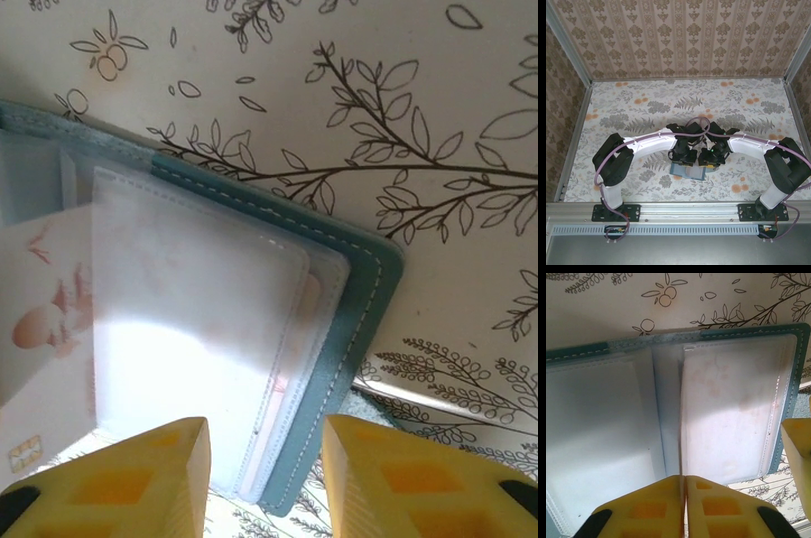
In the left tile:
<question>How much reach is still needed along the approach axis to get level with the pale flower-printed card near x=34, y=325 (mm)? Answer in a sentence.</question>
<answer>Ignoring sideways offset, the pale flower-printed card near x=34, y=325 is ahead of the fingertips along the gripper's pointing direction by 19mm.</answer>
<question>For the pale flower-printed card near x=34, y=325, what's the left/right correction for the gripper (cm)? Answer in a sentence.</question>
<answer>The horizontal offset in the image from the tool tip to the pale flower-printed card near x=34, y=325 is 5.5cm left.</answer>
